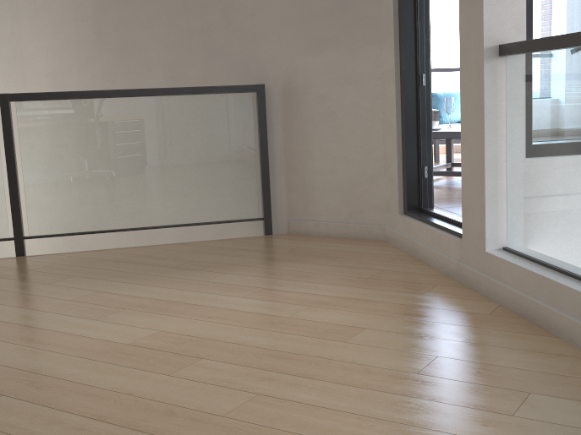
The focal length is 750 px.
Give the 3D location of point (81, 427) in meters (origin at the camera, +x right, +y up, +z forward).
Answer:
(-0.60, -0.60, 2.19)

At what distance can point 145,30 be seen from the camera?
549cm

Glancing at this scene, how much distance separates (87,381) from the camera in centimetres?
255

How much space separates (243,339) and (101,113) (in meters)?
2.37

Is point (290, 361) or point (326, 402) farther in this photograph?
point (290, 361)

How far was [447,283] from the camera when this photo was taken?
3557 millimetres

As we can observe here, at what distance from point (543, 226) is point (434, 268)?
978 mm

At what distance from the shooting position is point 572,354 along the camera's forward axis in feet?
8.31

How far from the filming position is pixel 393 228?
4518 mm

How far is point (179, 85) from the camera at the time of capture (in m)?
5.40

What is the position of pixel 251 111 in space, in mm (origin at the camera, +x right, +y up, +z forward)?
(-253, 693, 4925)

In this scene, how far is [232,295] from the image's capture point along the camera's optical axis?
3.56 meters

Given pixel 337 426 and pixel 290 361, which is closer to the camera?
pixel 337 426

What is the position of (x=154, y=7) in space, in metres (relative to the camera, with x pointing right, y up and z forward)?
(-0.97, 1.51, 5.41)

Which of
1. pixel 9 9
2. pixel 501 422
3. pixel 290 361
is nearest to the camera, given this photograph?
pixel 501 422

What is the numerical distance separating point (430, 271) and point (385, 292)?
458 millimetres

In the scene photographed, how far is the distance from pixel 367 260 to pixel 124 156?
1.74m

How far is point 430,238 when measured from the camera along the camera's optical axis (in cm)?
393

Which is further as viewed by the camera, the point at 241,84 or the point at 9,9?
the point at 9,9

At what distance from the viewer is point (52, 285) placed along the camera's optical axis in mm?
3952

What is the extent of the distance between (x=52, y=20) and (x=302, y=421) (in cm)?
482

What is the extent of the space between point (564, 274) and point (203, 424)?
59.0 inches

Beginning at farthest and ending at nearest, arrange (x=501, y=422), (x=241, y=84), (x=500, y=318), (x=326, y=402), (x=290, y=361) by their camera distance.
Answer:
(x=241, y=84) → (x=500, y=318) → (x=290, y=361) → (x=326, y=402) → (x=501, y=422)
